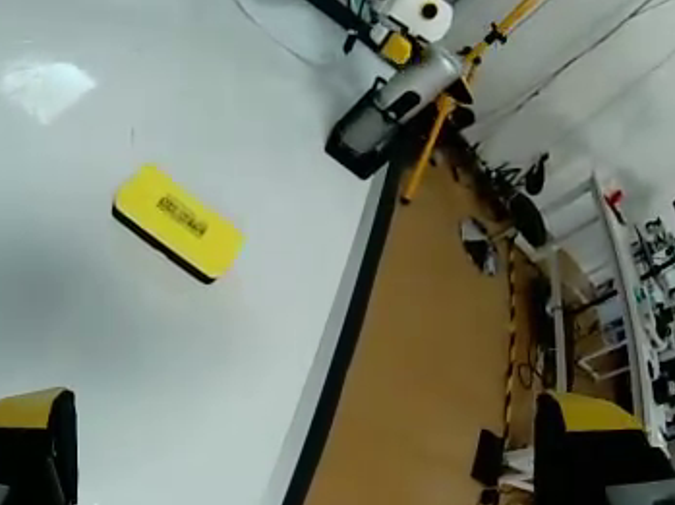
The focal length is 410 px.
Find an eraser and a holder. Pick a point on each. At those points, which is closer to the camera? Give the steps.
Eraser: at (180, 225), depth: about 31.8 cm
Holder: at (360, 134), depth: about 48.6 cm
Depths: 31.8 < 48.6
Closer: eraser
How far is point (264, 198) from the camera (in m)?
0.419
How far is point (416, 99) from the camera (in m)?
0.420
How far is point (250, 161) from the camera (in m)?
0.435
